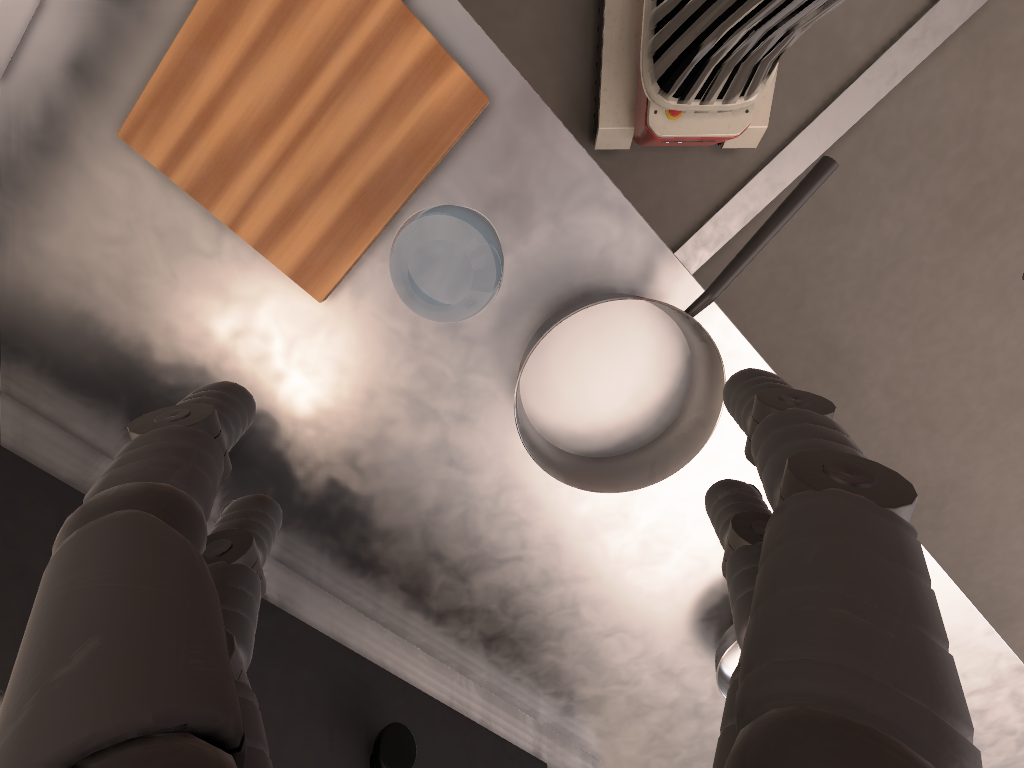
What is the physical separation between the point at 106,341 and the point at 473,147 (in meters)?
0.606

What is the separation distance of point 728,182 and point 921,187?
64.3 centimetres

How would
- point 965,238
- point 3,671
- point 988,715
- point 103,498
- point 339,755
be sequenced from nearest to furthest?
point 103,498
point 3,671
point 339,755
point 988,715
point 965,238

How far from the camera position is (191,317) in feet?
2.152

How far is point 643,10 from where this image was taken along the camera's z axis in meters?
1.070

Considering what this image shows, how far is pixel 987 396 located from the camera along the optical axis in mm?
1754

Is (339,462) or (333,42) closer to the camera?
(333,42)

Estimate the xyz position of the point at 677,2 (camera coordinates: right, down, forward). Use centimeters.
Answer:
(35.1, -80.9, 95.3)

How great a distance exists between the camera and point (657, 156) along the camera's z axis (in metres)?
1.400

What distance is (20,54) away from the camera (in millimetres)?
536

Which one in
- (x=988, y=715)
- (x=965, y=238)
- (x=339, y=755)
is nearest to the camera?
(x=339, y=755)

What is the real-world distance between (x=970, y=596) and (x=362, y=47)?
3193mm

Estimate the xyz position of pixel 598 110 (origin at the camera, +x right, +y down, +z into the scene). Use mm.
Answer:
(258, -816, 1340)

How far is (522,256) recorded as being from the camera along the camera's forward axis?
0.643 m

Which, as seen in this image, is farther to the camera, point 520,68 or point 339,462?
point 520,68

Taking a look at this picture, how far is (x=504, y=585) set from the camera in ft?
2.833

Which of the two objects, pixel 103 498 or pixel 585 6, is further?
pixel 585 6

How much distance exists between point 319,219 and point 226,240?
5.63 inches

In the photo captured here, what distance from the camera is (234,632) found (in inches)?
3.68

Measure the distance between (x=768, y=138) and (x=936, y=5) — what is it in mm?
522

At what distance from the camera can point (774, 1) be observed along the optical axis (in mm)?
778

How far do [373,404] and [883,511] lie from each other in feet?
2.321

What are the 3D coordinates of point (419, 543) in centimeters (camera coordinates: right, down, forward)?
(-16.9, 29.1, 82.0)
